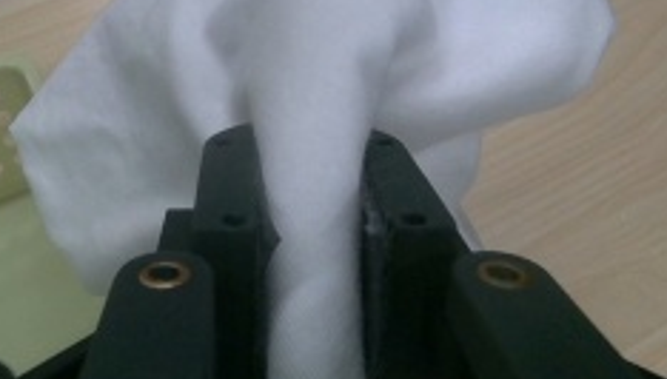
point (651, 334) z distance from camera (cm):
31
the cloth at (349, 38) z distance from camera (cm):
10
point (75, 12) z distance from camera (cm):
38
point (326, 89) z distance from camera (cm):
10
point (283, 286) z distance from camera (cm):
9
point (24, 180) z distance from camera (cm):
30
